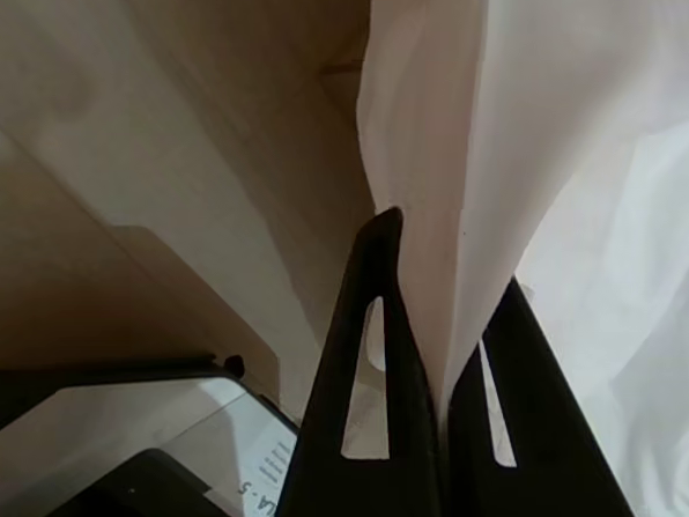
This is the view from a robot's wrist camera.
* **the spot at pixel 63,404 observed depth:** 643 millimeters
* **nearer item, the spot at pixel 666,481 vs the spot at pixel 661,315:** the spot at pixel 661,315
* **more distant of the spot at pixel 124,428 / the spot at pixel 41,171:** the spot at pixel 41,171
